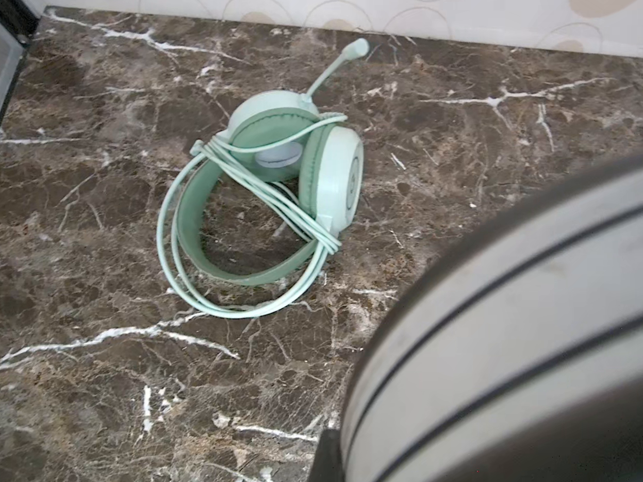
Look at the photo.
Can you tell how far the tabletop seen at (76, 399) is from the camera in inches? Reply in plain English. -> The camera is 13.8 in from the tabletop seen at (76, 399).
Work out how far the point at (115, 456) is from the camera's viewpoint. Give it in inches. Reply in plain English. -> It's 13.1 in away.
How far is the mint-green headset seen at (274, 185) from me, looking through this camera in inches? Reply in plain English. -> It's about 14.0 in away.
Distance of the point at (343, 332) from the lens in inches? Reply in plain English. -> I'd say 14.3 in.
what is distance between the tabletop seen at (76, 399) and the point at (0, 384)
Give it in inches. Reply in plain English. -> It's about 2.9 in.
Seen from the camera, which is farther off, the point at (121, 216) or the point at (429, 29)? Reply in plain English. -> That's the point at (429, 29).
Of the point at (0, 384) and the point at (602, 87), which lies nearer to the camera? Reply in plain English. -> The point at (0, 384) sits closer.
